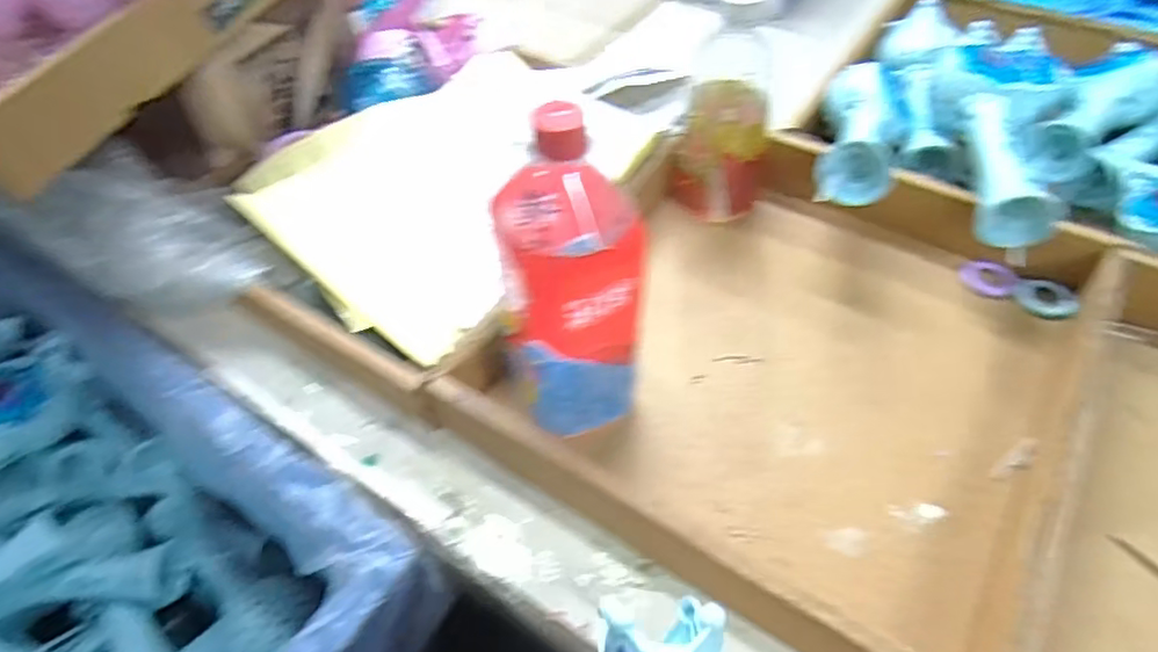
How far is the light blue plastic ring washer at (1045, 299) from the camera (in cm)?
52.5
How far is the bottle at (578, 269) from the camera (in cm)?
40.0
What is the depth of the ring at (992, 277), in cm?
54.2
